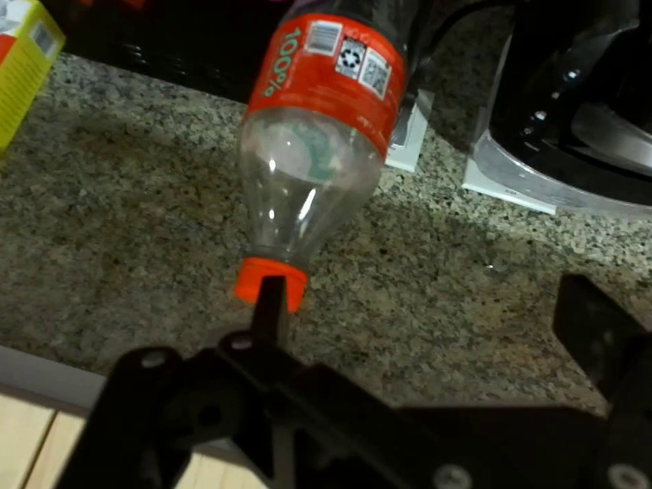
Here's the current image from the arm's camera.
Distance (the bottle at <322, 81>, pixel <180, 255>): 364 millimetres
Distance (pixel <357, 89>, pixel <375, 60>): 19 millimetres
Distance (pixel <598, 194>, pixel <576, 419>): 388 millimetres
